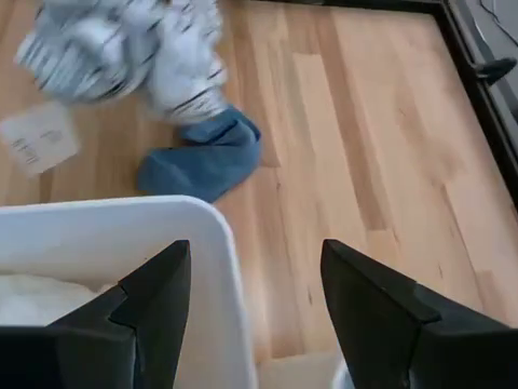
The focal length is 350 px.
Input: hmm, the white tag at 36,137... left of my hand or right?
Output: Left.
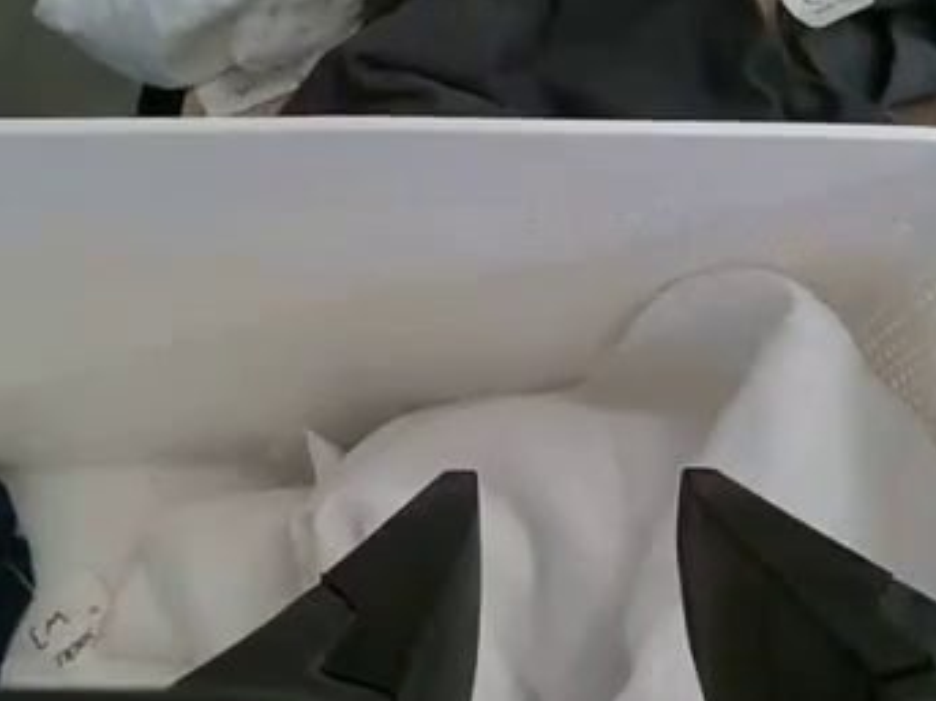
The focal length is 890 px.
Input: hmm, the tag at 72,623... left of my hand or right?
Output: Left.
